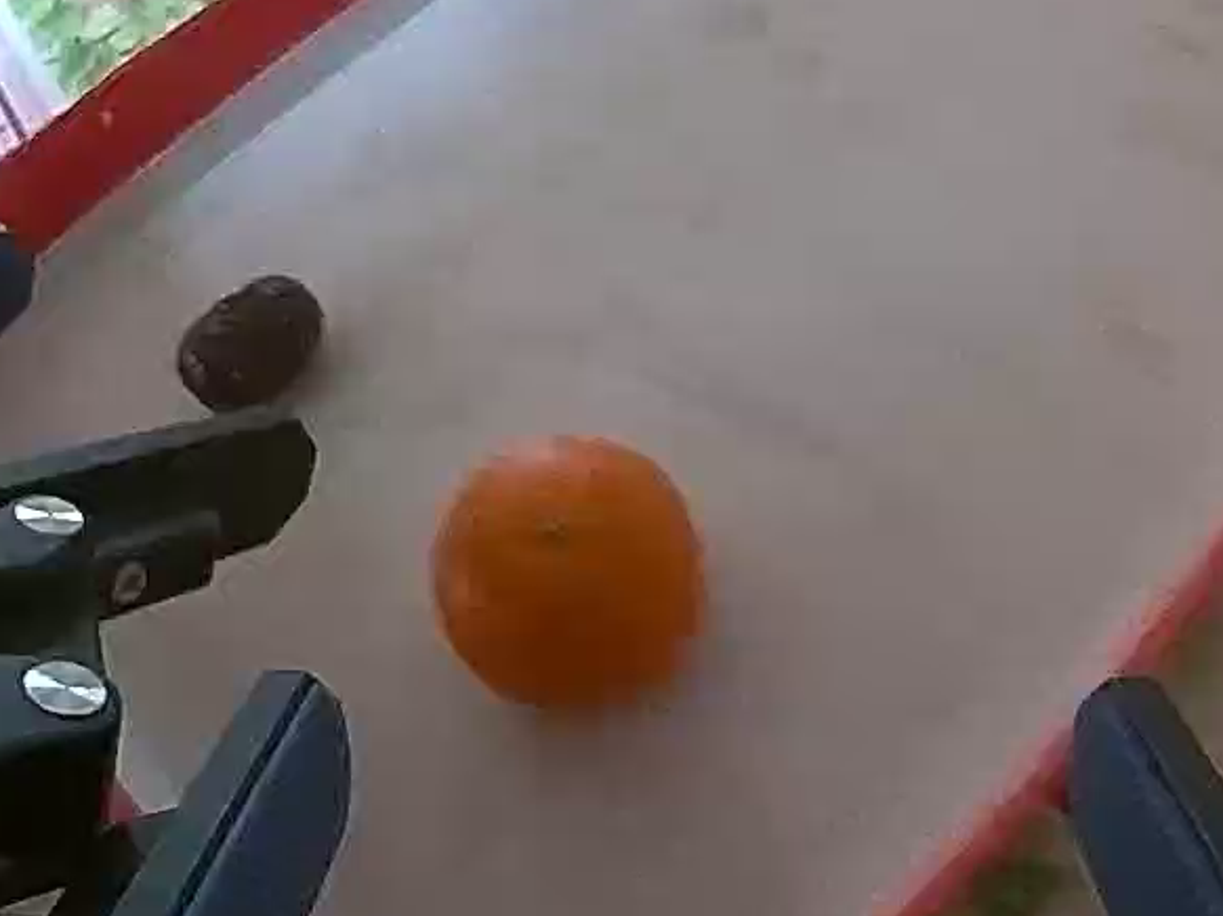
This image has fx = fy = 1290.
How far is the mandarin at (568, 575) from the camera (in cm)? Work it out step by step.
Physical size ~ 3.7 cm
Edge pixels: (560, 437), (578, 714)
Size in pixels = sqrt((578 - 560)**2 + (714 - 437)**2) = 278 px
Depth = focal length * physical size / size in pixels = 1290 * 3.7 / 278 = 17.2 cm
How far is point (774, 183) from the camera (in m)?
0.23
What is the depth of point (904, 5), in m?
0.25
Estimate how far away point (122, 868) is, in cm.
8.5
